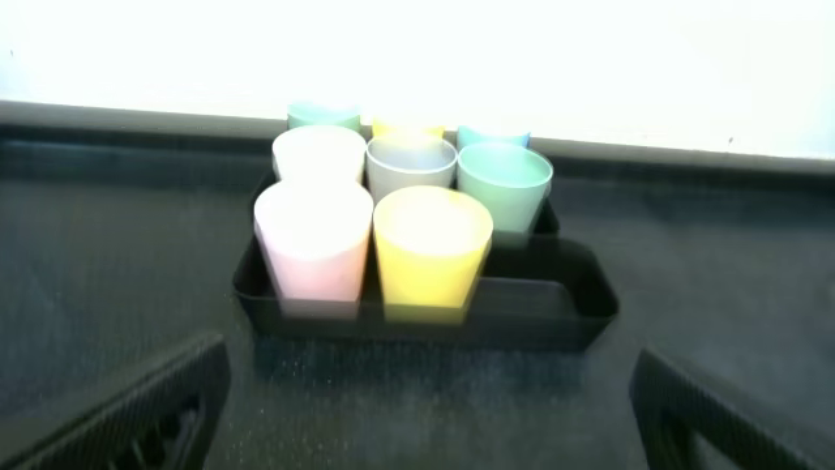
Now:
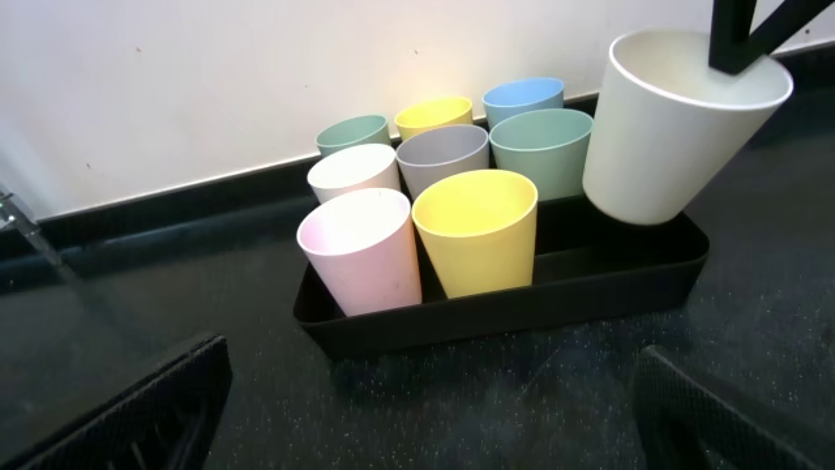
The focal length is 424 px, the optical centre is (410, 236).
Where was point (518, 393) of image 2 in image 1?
[430, 402]
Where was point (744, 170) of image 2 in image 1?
[656, 245]
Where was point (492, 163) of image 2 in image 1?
[454, 183]
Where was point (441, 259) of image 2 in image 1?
[390, 264]
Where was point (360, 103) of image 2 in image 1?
[339, 82]
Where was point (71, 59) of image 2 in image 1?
out of view
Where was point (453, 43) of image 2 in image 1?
[444, 54]
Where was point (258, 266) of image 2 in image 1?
[195, 218]
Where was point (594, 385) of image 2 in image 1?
[497, 408]
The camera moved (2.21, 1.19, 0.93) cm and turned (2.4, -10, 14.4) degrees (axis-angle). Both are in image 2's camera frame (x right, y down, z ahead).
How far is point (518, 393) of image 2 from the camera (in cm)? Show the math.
Match in image 1: (430, 402)
Lens distortion: small
Without the rotation = (430, 402) rotated by (-2.4, 10, -14.4) degrees = (551, 408)
Disparity in x = 551 − 518 = 33 px
Pixels from centre = 551 − 410 = 141 px
Depth = (focal length × move right − pixels from centre × move ahead) ÷ disparity = (424 × 2.21 − 141 × 0.93) ÷ 33 = (937.04 − 131.13) ÷ 33 = 805.91 ÷ 33 = 24.4 cm
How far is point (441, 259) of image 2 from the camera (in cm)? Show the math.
Match in image 1: (390, 264)
Lens distortion: small
Without the rotation = (390, 264) rotated by (-2.4, 10, -14.4) degrees = (474, 277)
Disparity in x = 474 − 441 = 33 px
Pixels from centre = 474 − 410 = 64 px
Depth = (focal length × move right − pixels from centre × move ahead) ÷ disparity = (424 × 2.21 − 64 × 0.93) ÷ 33 = (937.04 − 59.52) ÷ 33 = 877.52 ÷ 33 = 26.6 cm
